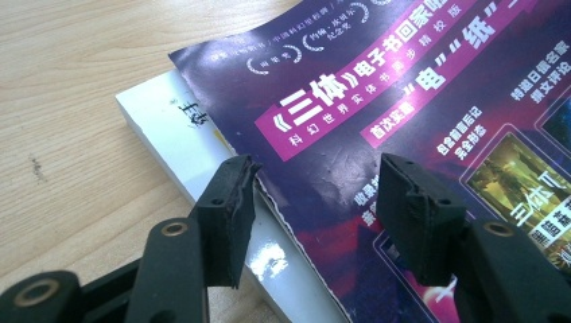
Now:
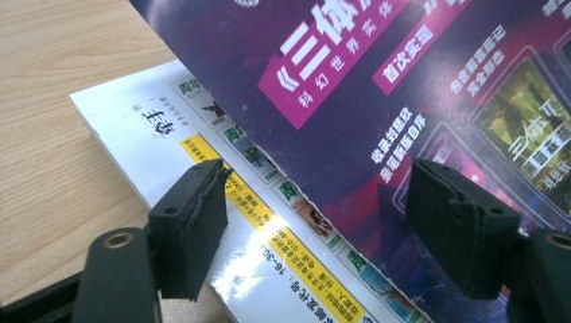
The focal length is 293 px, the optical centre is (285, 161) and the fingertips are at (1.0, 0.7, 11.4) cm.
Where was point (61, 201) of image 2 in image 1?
[101, 184]
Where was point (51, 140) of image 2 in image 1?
[91, 128]
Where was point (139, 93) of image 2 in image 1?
[175, 88]
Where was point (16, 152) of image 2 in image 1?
[60, 139]
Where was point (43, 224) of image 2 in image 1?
[87, 205]
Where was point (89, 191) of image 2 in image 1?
[127, 176]
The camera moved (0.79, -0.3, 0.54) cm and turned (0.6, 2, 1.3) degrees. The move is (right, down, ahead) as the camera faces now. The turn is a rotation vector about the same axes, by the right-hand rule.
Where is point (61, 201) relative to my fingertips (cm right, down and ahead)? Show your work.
Match in image 1: (101, 184)
Lens distortion: small
With the camera's turn undone = (101, 184) rotated by (-0.6, -2, -1.3) degrees = (87, 192)
Disparity in x = 87 - 61 = 26 px
Pixels from centre = 87 - 285 = -198 px
Depth = (focal length * move right - pixels from centre * move ahead) / disparity = (293 * 0.79 - (-198) * 0.54) / 26 = (231.47 - (-106.92)) / 26 = 338.39 / 26 = 13.0 cm
Right of the camera ~ -10.1 cm
Down from the camera ~ 1.8 cm
Offset = (right, down, depth) - fingertips = (-10.1, 1.8, 13.0) - (1.0, 0.7, 11.4) = (-11.1, 1.1, 1.6) cm
Is that point where the fingertips would close? no
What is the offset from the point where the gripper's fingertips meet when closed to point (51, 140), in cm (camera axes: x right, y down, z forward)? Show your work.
Match in image 1: (91, 128)
Lens distortion: small
With the camera's turn undone = (91, 128) rotated by (-0.6, -2, -1.3) degrees = (75, 135)
Disparity in x = 75 - 51 = 24 px
Pixels from centre = 75 - 285 = -210 px
Depth = (focal length * move right - pixels from centre * move ahead) / disparity = (293 * 0.79 - (-210) * 0.54) / 24 = (231.47 - (-113.4)) / 24 = 344.87 / 24 = 14.4 cm
Right of the camera ~ -11.7 cm
Down from the camera ~ -1.0 cm
Offset = (right, down, depth) - fingertips = (-11.7, -1.0, 14.4) - (1.0, 0.7, 11.4) = (-12.7, -1.7, 3.0) cm
Is that point where the fingertips would close? no
